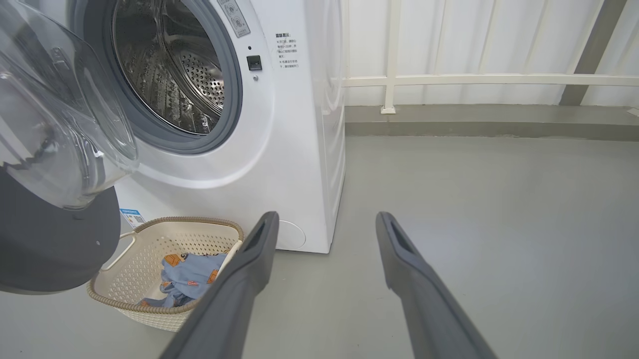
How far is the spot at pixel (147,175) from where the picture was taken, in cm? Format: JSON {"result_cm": 55.3}
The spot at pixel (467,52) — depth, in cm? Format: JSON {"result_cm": 102.6}
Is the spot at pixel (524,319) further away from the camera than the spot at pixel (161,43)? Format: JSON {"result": false}
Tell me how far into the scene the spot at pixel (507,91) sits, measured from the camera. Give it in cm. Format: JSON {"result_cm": 114.4}
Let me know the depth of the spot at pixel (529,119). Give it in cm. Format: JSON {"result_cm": 101.8}
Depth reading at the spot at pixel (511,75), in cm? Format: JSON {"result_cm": 100.5}
